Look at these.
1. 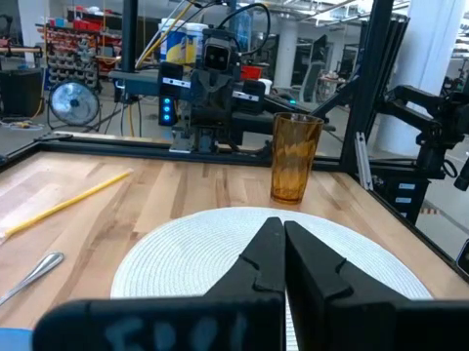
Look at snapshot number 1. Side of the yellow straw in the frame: left.
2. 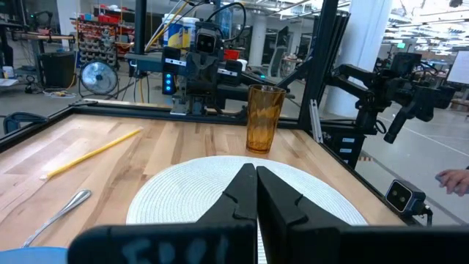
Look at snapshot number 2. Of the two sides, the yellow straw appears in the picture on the left.
